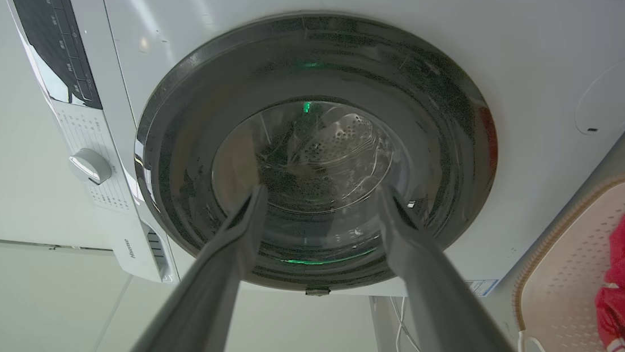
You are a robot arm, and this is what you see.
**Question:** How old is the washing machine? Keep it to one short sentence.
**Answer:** Can't tell its age from the photo.

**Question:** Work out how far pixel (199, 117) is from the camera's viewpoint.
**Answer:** about 319 millimetres

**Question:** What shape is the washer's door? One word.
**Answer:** Round

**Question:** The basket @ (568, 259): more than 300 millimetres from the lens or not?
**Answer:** yes

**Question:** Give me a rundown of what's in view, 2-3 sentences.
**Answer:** A white front-loading washing machine fills most of the view, with its dark glass door shut and its dial and display panel on the left. Two blurry gripper fingers reach in from the bottom. At the right edge there's a pale pink perforated basket with something red in it.

